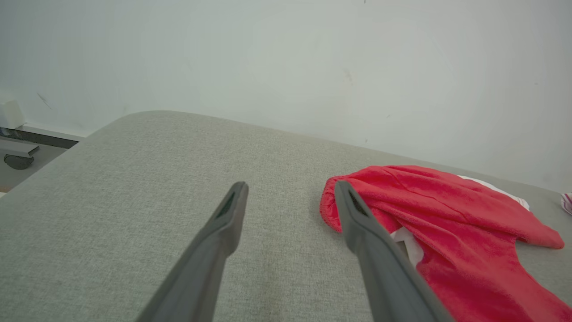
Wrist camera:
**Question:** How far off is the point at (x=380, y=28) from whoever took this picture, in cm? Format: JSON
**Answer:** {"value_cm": 51.8}

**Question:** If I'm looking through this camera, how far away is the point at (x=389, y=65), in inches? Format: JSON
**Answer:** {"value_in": 22.2}

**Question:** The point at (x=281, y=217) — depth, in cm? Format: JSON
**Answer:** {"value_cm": 21.4}

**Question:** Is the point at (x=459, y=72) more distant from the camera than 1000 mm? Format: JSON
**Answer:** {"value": false}

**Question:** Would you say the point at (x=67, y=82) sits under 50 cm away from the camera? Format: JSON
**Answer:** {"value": false}

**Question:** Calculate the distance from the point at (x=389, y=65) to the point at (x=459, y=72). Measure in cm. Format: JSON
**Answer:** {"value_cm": 19.2}

